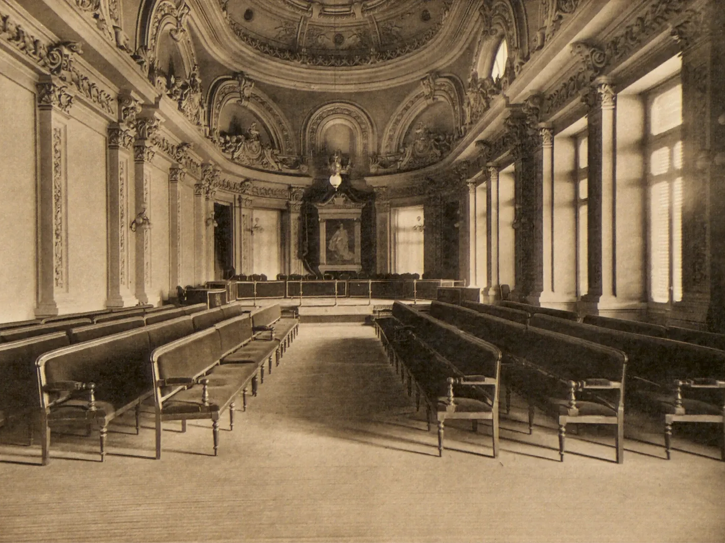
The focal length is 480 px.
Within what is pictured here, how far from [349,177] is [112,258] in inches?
469

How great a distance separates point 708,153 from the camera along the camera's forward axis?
205 inches

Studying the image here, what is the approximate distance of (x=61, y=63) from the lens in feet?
23.3

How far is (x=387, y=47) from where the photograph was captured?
17939 millimetres

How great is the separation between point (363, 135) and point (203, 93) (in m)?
6.63

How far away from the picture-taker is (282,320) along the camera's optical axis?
1021 cm

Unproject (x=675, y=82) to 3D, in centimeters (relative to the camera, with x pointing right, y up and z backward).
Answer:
(425, 257, -664)

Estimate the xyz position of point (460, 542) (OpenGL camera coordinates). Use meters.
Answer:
(0.49, -1.35, -2.42)

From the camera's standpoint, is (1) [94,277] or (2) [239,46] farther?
(2) [239,46]

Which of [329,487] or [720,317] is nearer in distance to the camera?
[329,487]

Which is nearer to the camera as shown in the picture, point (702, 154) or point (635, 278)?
point (702, 154)

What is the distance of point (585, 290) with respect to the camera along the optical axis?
895 centimetres

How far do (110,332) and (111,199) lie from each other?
478 centimetres

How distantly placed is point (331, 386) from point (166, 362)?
236 centimetres

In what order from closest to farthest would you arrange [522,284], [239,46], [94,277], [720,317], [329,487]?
[329,487] → [720,317] → [94,277] → [522,284] → [239,46]

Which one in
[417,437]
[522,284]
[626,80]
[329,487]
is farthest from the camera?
[522,284]

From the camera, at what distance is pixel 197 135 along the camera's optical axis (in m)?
13.0

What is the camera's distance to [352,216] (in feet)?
63.3

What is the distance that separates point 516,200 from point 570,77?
327 cm

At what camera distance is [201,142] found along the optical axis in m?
13.6

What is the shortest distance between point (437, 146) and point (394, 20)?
4579 mm

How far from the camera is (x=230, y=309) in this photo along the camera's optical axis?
27.0 ft

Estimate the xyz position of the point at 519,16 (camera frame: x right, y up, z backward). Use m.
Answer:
(3.41, 5.53, -10.53)
